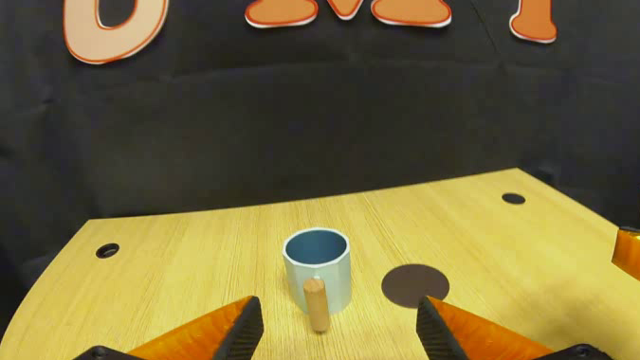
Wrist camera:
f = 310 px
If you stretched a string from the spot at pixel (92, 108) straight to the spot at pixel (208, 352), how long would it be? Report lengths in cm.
62.2 centimetres.
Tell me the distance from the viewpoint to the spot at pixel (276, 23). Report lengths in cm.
45.2 centimetres.
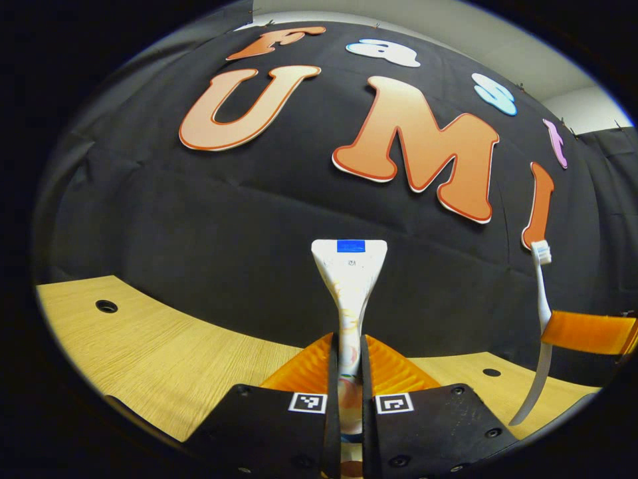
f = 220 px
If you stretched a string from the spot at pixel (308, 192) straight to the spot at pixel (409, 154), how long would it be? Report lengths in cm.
21.8 centimetres.
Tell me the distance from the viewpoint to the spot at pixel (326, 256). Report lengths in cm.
15.0 centimetres.
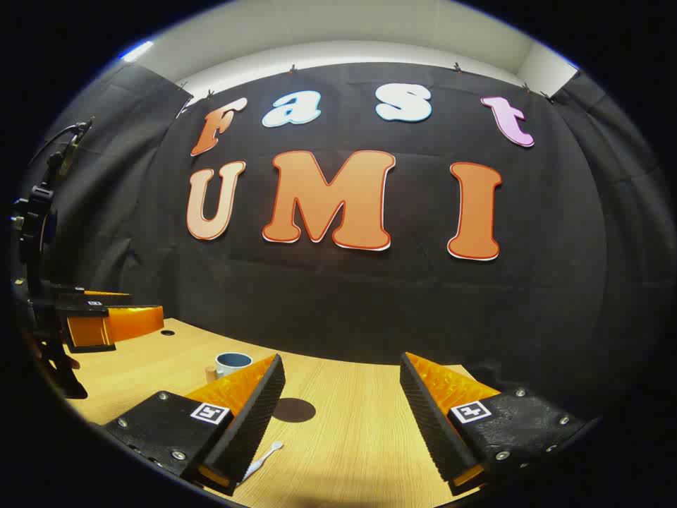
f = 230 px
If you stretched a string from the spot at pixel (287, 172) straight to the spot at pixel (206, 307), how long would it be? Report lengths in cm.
58.5 centimetres.
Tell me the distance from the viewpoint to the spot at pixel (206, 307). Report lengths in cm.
69.3 centimetres.
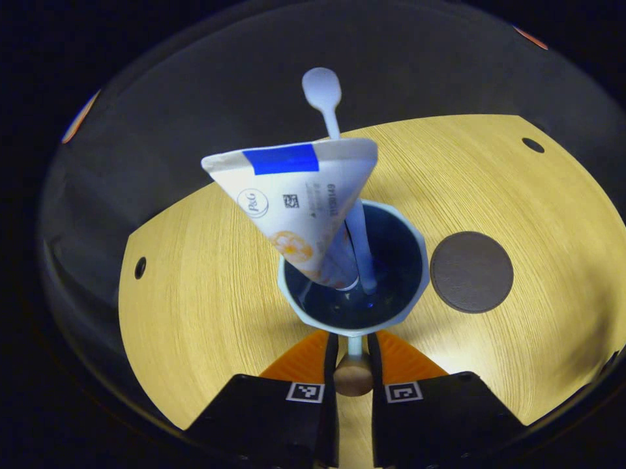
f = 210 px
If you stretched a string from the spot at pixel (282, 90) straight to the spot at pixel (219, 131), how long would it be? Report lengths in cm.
12.7 centimetres.
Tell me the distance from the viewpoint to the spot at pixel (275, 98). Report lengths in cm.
24.9 centimetres.
